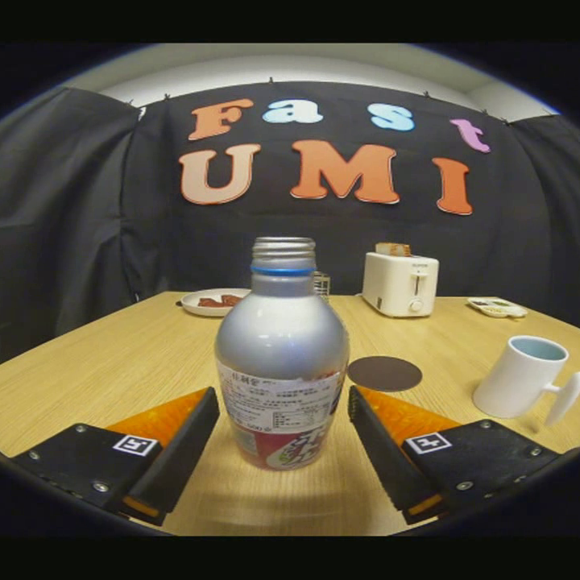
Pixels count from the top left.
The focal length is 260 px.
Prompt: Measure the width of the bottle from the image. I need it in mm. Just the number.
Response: 68

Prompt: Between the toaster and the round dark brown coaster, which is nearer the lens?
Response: round dark brown coaster

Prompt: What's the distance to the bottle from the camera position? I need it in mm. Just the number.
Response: 117

